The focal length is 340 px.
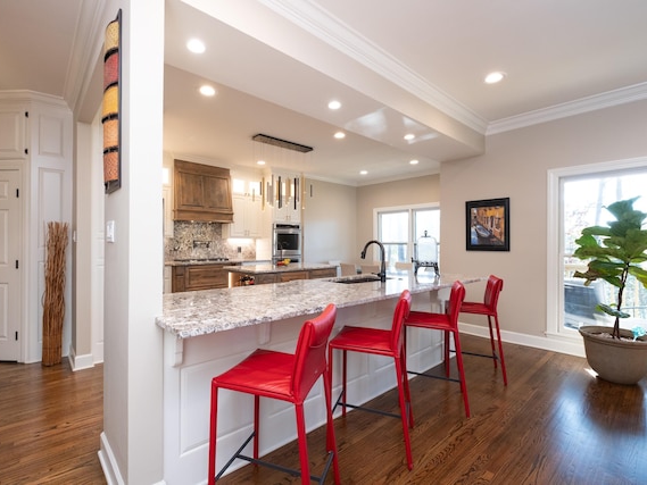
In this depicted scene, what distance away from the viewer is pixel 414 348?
10.3 ft

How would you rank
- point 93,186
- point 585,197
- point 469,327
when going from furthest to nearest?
point 469,327
point 585,197
point 93,186

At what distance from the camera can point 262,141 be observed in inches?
188

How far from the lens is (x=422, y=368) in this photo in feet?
10.7

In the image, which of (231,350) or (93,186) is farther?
(93,186)

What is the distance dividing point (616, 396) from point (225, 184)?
5793 mm

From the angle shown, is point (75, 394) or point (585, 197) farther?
point (585, 197)

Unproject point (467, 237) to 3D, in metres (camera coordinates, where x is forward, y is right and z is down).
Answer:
(4.62, 1.92, -0.06)

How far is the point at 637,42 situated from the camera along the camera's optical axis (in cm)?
268

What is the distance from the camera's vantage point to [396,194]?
7.55 m

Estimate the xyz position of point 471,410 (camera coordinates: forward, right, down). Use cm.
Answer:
(252, 107, 123)

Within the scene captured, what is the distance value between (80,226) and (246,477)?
282 cm

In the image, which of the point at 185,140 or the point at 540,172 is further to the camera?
the point at 185,140

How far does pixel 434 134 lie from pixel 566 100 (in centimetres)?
146

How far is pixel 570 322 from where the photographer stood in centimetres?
397

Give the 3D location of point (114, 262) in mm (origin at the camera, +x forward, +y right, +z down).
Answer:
(1662, -1052, 103)

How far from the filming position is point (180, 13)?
1757 mm

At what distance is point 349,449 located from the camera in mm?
2012

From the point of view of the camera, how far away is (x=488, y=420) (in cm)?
238

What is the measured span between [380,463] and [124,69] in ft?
7.82

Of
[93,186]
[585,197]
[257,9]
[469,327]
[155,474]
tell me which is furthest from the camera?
[469,327]

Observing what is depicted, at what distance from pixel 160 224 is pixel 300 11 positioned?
1.66 meters

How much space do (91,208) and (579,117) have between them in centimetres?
520
